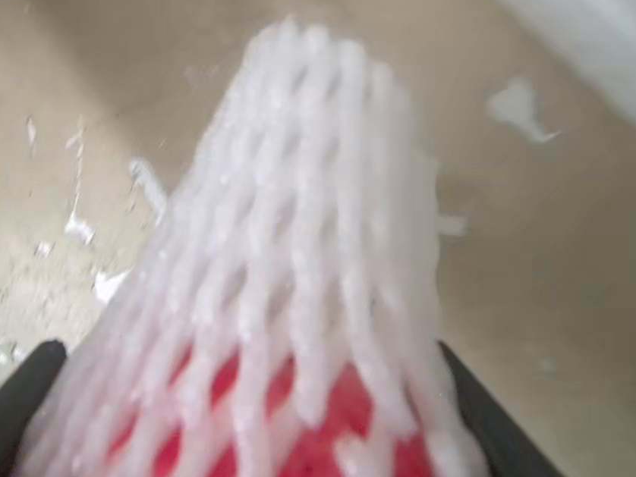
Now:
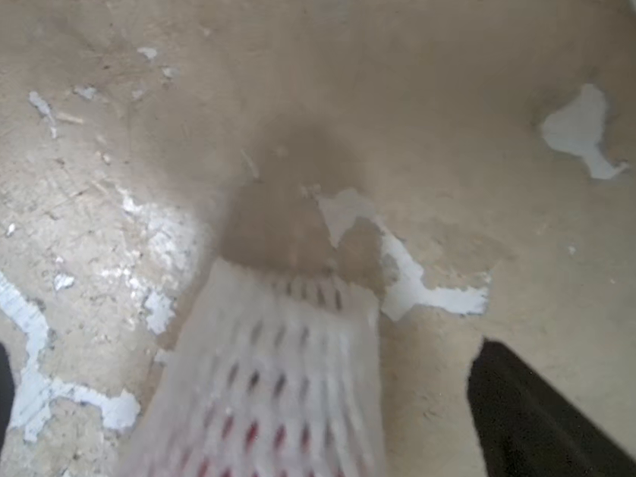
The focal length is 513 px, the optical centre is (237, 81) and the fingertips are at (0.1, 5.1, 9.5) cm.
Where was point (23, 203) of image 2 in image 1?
[171, 129]
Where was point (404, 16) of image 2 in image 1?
[391, 32]
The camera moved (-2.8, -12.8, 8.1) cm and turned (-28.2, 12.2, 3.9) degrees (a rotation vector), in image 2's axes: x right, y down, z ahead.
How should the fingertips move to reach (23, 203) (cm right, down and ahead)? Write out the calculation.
In image 1: (171, 129)
Lens distortion: small
Without the rotation = (171, 129) rotated by (28.2, -12.2, -3.9) degrees = (37, -131)
Disparity in y = -131 − 203 = -334 px
Pixels from centre = -131 − 81 = -212 px
Depth = (focal length × move down − pixels from centre × move ahead) / disparity = (513 × (-12.8) − (-212) × 8.1) / (-334) = (-6566.4 − (-1717.2)) / (-334) = -4849.2 / (-334) = 14.5 cm
Right of the camera ≈ -6.0 cm
Down from the camera ≈ 3.2 cm
Offset = (right, down, depth) − fingertips = (-6.0, 3.2, 14.5) − (0.1, 5.1, 9.5) = (-6.1, -1.9, 5.0) cm
Between the fingers? no
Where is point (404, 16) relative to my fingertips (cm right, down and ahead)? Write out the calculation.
In image 1: (391, 32)
Lens distortion: small
Without the rotation = (391, 32) rotated by (28.2, -12.2, -3.9) degrees = (280, -261)
Disparity in y = -261 − 16 = -277 px
Pixels from centre = -261 − 81 = -342 px
Depth = (focal length × move down − pixels from centre × move ahead) / disparity = (513 × (-12.8) − (-342) × 8.1) / (-277) = (-6566.4 − (-2770.2)) / (-277) = -3796.2 / (-277) = 13.7 cm
Right of the camera = (x − centre x) × depth / focal length = (404 − 237) × 13.7 / 513 = 4.5 cm
Down from the camera = (y − centre y) × depth / focal length = (16 − 81) × 13.7 / 513 = -1.7 cm
Offset = (right, down, depth) − fingertips = (4.5, -1.7, 13.7) − (0.1, 5.1, 9.5) = (4.4, -6.8, 4.2) cm
Between the fingers? no
